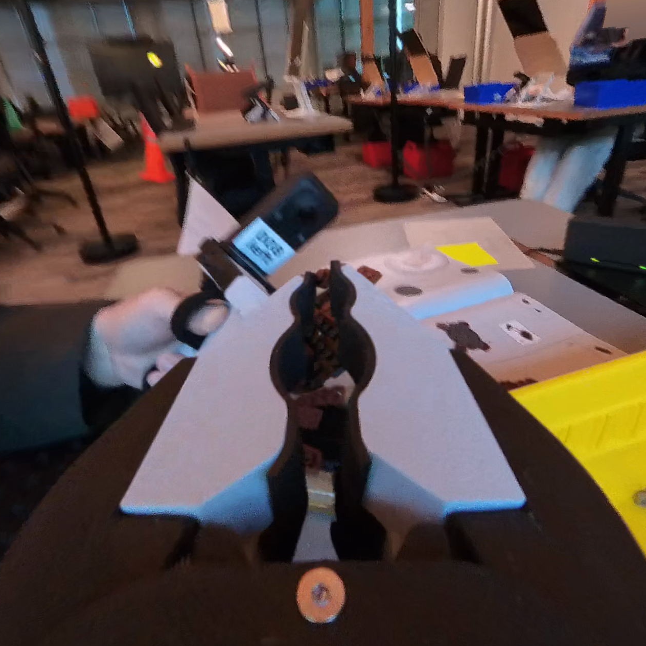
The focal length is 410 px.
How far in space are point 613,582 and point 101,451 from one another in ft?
0.27

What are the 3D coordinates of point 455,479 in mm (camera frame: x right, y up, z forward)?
(22, -25, 68)

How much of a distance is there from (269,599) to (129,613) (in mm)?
16

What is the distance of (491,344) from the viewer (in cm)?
39.4

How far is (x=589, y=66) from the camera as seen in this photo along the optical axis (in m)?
2.04

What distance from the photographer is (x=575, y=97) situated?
2029 millimetres

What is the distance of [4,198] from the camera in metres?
2.97

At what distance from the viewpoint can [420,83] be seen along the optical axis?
11.108 ft

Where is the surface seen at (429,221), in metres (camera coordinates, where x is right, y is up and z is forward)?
(0.192, 0.187, 0.724)

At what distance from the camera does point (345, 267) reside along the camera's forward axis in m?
0.13

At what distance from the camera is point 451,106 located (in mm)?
2702

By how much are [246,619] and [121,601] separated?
1.6 centimetres

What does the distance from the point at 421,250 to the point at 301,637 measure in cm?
60.4

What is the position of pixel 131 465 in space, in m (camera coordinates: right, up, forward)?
(-0.032, -0.024, 0.072)

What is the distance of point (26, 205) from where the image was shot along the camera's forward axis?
3813mm

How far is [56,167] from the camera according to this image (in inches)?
185.01
